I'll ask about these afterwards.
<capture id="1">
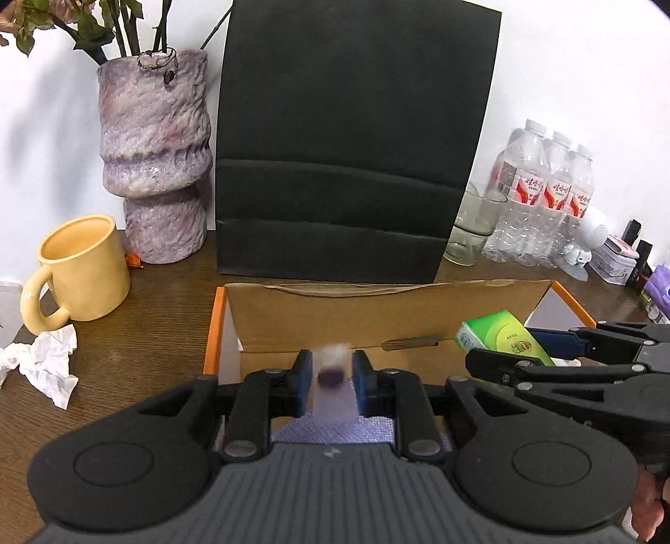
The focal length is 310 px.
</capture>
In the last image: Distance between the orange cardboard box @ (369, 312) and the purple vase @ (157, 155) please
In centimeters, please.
Just about 24.6 centimetres.
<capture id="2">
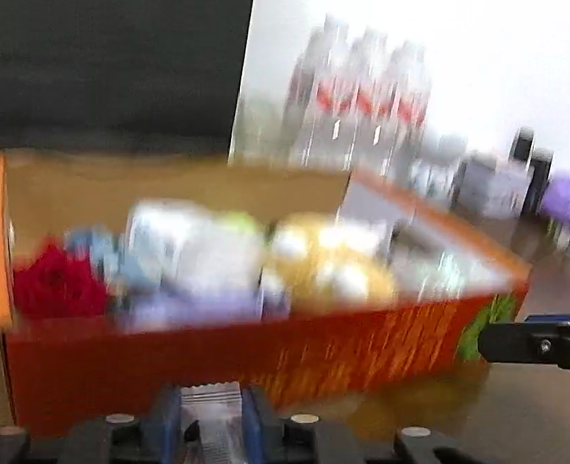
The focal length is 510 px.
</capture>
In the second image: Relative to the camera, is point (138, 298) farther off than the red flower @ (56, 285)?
Yes.
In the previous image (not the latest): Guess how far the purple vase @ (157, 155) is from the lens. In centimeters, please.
About 25.0 centimetres.
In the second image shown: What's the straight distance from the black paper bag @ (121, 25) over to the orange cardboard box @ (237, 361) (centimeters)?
The distance is about 36.1 centimetres.
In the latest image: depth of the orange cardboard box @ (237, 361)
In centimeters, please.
Around 21.6 centimetres.
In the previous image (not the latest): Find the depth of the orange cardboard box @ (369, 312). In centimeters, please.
Looks like 24.7 centimetres.
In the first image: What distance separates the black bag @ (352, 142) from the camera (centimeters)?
Its depth is about 27.2 centimetres.
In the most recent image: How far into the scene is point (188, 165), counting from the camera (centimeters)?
I'd estimate 41.1 centimetres.
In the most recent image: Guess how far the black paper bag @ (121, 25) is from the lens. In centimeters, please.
It's 43.9 centimetres away.
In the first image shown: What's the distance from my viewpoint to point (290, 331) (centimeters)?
24.3 centimetres from the camera.
